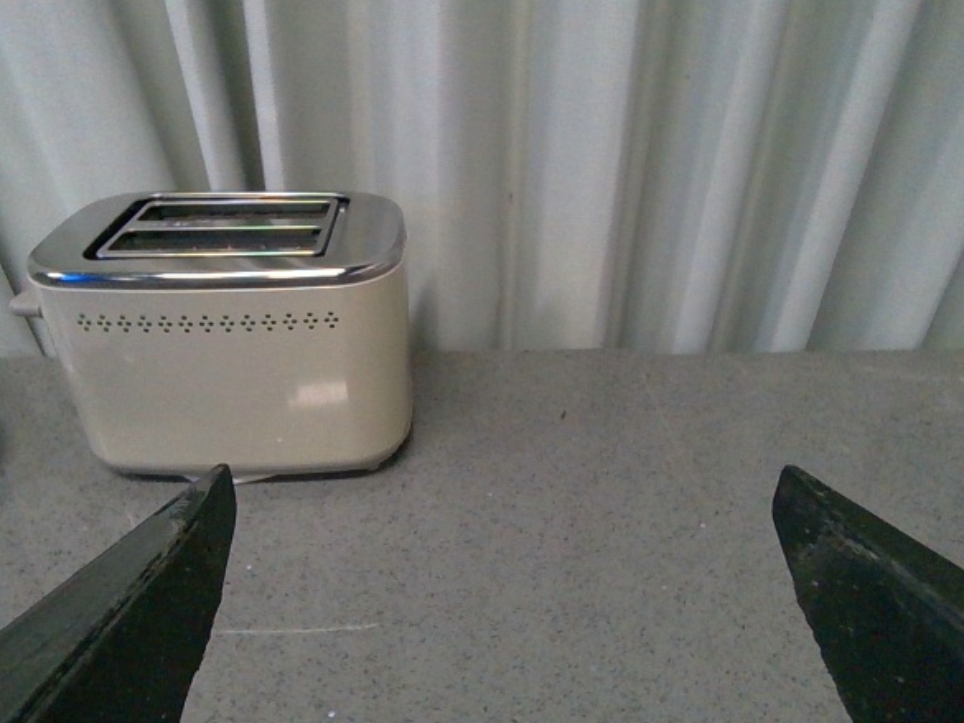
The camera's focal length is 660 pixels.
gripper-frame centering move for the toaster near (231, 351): Left: 0.15 m, down: 0.16 m.
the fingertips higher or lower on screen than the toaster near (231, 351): Lower.
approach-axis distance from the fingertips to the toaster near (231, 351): 0.29 m.
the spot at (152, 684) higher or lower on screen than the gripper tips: Lower.
